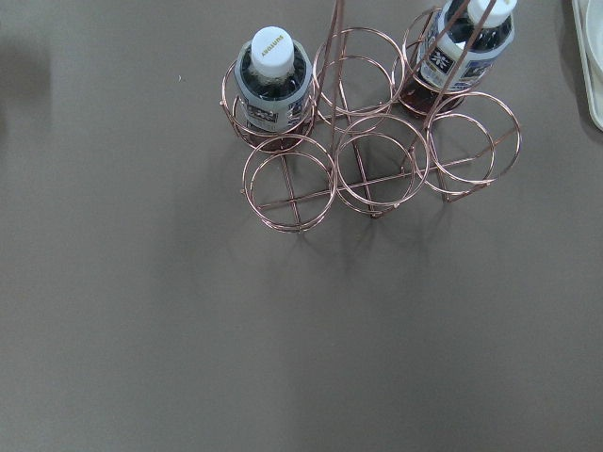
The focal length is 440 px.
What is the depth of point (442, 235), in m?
0.50
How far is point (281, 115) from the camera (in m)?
0.36
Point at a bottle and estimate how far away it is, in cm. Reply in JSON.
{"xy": [273, 70], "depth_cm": 31.0}
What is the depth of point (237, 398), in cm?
48.4
